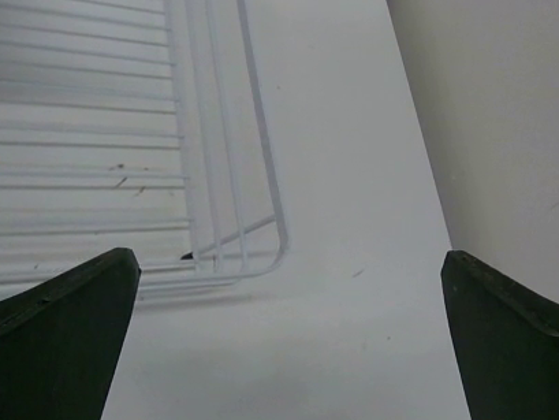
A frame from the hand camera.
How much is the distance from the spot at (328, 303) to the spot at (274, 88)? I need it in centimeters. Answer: 18.8 centimeters
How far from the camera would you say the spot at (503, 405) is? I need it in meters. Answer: 0.100 meters
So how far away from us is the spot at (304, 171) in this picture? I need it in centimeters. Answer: 45.2 centimeters
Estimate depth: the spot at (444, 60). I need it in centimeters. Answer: 53.4 centimeters
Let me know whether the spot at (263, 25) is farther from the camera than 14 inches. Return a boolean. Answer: true
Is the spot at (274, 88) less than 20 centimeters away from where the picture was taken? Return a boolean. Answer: false
